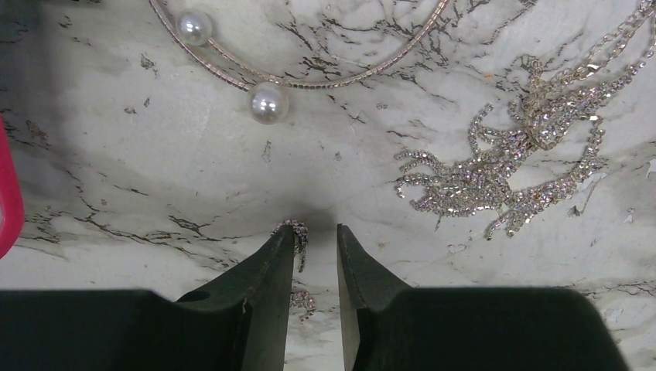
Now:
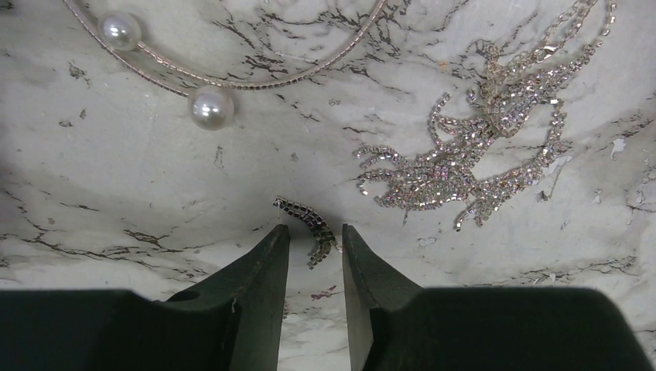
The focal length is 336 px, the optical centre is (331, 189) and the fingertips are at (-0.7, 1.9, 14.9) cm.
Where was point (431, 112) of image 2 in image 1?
[472, 121]
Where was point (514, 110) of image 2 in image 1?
[554, 124]
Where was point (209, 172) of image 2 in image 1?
[255, 165]
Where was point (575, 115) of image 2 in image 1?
[613, 133]
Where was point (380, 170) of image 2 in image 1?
[419, 174]
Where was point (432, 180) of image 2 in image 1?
[468, 187]
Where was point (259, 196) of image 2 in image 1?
[300, 192]
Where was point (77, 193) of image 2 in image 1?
[131, 177]
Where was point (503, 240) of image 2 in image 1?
[532, 253]
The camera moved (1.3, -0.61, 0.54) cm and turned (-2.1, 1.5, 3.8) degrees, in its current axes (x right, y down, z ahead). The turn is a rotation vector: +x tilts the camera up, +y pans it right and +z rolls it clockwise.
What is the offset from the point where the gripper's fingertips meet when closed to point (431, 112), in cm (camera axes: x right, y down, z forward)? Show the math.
Same point in image 1: (472, 121)
Lens distortion: small
Without the rotation = (472, 121) rotated by (2.1, -1.5, -3.8) degrees = (458, 100)
Parallax in x = 458 - 431 = 27 px
Pixels from centre = 458 - 331 = 127 px
Depth = (focal length * move right - pixels from centre * move ahead) / parallax = (336 * 1.3 - 127 * 0.54) / 27 = (436.8 - 68.58) / 27 = 368.22 / 27 = 13.6 cm
Right of the camera = (x - centre x) * depth / focal length = (431 - 331) * 13.6 / 336 = 4.0 cm
Down from the camera = (y - centre y) * depth / focal length = (112 - 189) * 13.6 / 336 = -3.1 cm
From the fingertips = (right, down, depth) - fingertips = (4.0, -3.1, 13.6) - (-0.7, 1.9, 14.9) = (4.7, -5.0, -1.3) cm
Between the fingers? no
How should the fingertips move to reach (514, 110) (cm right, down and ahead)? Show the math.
Same point in image 1: (554, 124)
Lens distortion: small
Without the rotation = (554, 124) rotated by (2.1, -1.5, -3.8) degrees = (538, 98)
Parallax in x = 538 - 514 = 24 px
Pixels from centre = 538 - 331 = 207 px
Depth = (focal length * move right - pixels from centre * move ahead) / parallax = (336 * 1.3 - 207 * 0.54) / 24 = (436.8 - 111.78) / 24 = 325.02 / 24 = 13.5 cm
Right of the camera = (x - centre x) * depth / focal length = (514 - 331) * 13.5 / 336 = 7.4 cm
Down from the camera = (y - centre y) * depth / focal length = (110 - 189) * 13.5 / 336 = -3.2 cm
From the fingertips = (right, down, depth) - fingertips = (7.4, -3.2, 13.5) - (-0.7, 1.9, 14.9) = (8.1, -5.1, -1.4) cm
Between the fingers? no
